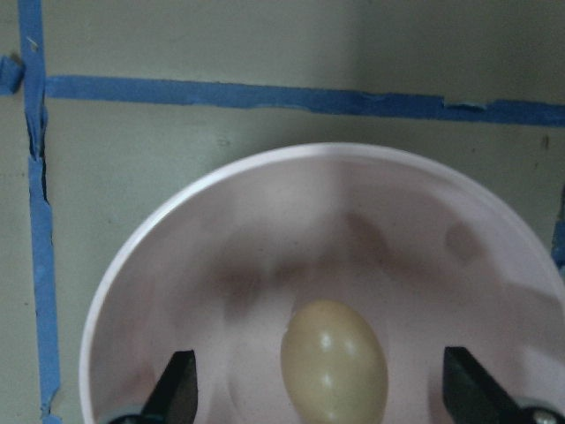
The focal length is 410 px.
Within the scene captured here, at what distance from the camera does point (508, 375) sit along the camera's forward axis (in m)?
0.144

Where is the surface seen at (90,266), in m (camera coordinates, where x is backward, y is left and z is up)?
(-0.187, 0.090, -0.025)

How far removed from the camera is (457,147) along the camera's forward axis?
178mm

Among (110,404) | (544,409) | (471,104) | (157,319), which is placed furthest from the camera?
(471,104)

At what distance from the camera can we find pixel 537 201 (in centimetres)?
18.2

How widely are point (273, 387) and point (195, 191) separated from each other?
120 mm

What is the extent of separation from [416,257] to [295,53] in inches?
3.89

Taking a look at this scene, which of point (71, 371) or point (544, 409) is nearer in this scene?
point (544, 409)

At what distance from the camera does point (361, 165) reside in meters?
0.131

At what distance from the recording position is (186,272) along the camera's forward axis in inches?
6.35

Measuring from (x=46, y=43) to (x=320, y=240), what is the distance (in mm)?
142

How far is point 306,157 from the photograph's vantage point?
0.378 ft

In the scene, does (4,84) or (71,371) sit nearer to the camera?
(4,84)

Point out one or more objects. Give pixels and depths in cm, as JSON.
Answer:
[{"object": "bowl", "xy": [221, 230], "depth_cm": 16.3}]

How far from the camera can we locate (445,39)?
0.556ft

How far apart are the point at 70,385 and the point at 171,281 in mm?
95

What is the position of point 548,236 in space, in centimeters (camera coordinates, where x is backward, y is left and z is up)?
(-18.5, -11.9, -1.1)

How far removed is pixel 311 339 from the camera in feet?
0.530
